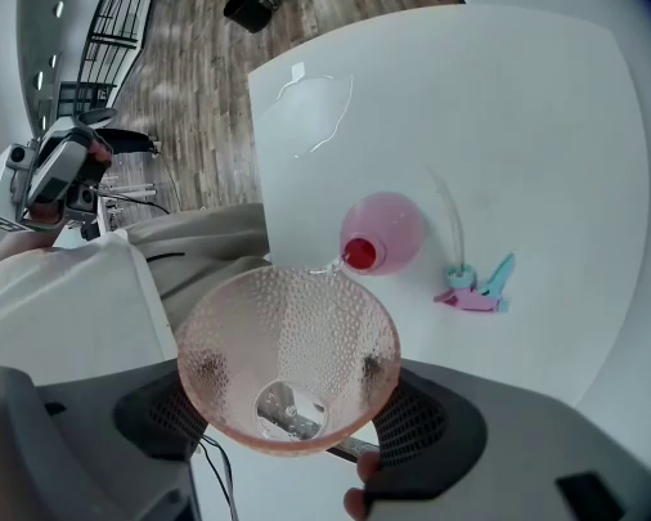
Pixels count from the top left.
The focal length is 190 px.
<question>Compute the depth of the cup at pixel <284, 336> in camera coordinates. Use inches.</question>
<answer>Somewhere near 3.8 inches.</answer>
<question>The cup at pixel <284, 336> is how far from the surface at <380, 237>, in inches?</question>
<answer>I'd say 3.2 inches.</answer>
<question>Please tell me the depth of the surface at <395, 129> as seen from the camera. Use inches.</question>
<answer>8.5 inches or so.</answer>
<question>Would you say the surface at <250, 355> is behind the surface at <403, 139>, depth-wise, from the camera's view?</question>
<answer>No.</answer>
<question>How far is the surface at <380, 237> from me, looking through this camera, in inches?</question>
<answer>Roughly 4.8 inches from the viewpoint.</answer>
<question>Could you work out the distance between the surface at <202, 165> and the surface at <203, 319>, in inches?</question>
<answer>About 75.3 inches.</answer>
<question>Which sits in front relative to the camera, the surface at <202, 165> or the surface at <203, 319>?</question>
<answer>Pretty sure it's the surface at <203, 319>.</answer>
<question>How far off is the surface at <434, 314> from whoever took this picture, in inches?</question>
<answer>Estimated at 10.3 inches.</answer>
